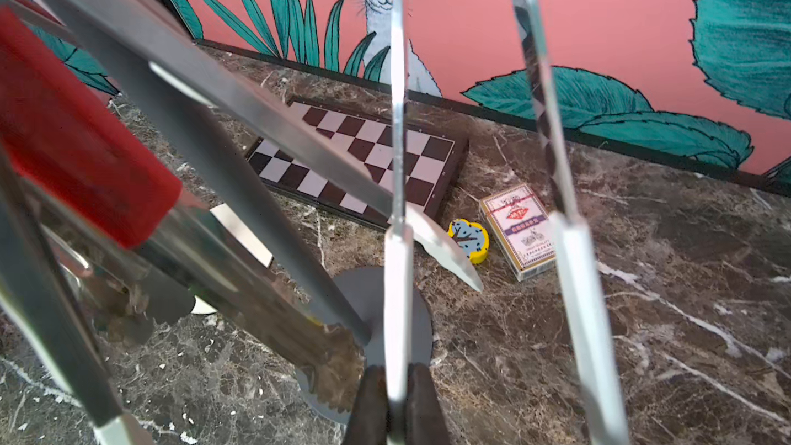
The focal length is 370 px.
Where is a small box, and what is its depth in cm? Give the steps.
Position in the image: (514, 212)
Edges: (505, 190), (540, 272)
Size in pixels = √((540 − 505)² + (272 − 190)²) = 89 px
Physical size ≈ 9.0 cm
Distance = focal length × physical size / size in pixels = 370 × 9.0 / 89 = 37.4 cm
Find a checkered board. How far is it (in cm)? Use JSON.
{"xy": [359, 133], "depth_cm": 49.8}
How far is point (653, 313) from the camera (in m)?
0.342
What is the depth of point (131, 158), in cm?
10.8
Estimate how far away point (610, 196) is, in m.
0.417
